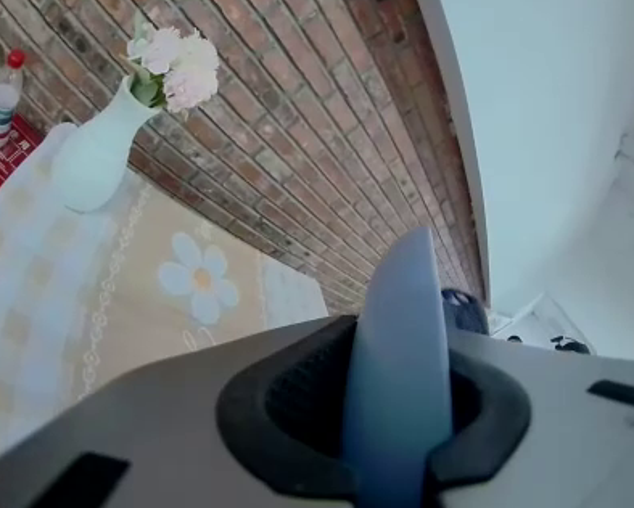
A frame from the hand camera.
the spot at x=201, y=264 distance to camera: 51.5cm
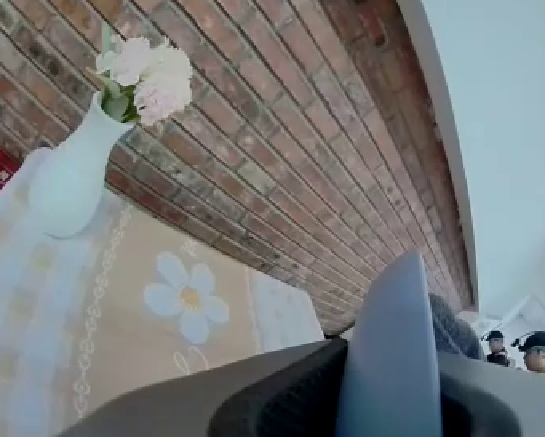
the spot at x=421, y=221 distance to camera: 98.9cm
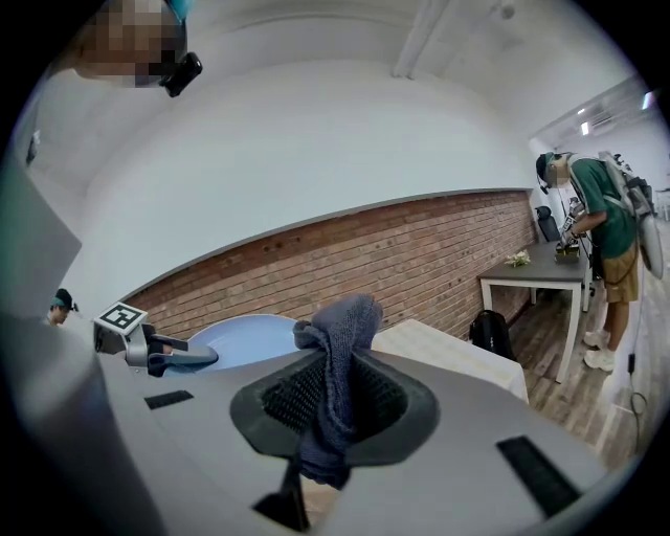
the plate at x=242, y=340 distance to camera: 25.9cm
